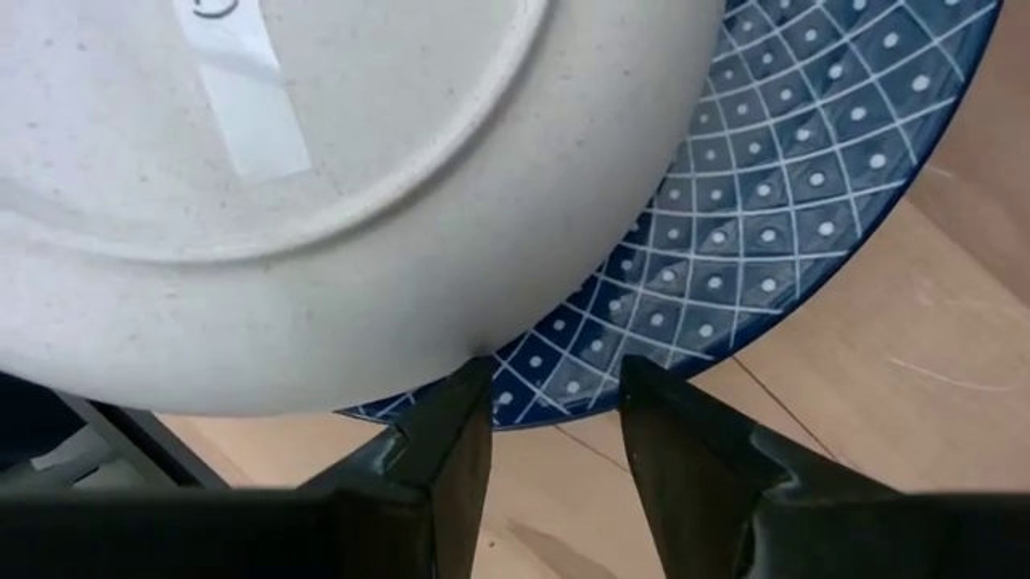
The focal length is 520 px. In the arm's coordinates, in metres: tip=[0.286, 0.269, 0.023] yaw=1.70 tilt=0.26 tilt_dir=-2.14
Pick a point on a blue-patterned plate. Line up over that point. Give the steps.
Blue-patterned plate: at (839, 74)
Going straight down, the gripper lands at: (566, 373)
Gap right in the image ~ 0.051 m
Gap up in the image ~ 0.061 m
Image right, in the arm's axes = (cos(yaw), sin(yaw)) = (cos(1.70), sin(1.70)) = (-0.129, 0.992)
Image up, in the arm's axes = (-sin(yaw), cos(yaw)) = (-0.992, -0.129)
Move = gap right * image right + gap up * image up = 0.051 * (-0.129, 0.992) + 0.061 * (-0.992, -0.129) = (-0.067, 0.043) m
New position = tip + move = (0.286, 0.269) + (-0.067, 0.043) = (0.219, 0.312) m
Distance to move = sqrt((-0.067)**2 + 0.043**2) = 0.080 m
Lined up before moving (within 0.02 m)? 0.080 >= 0.02, so no
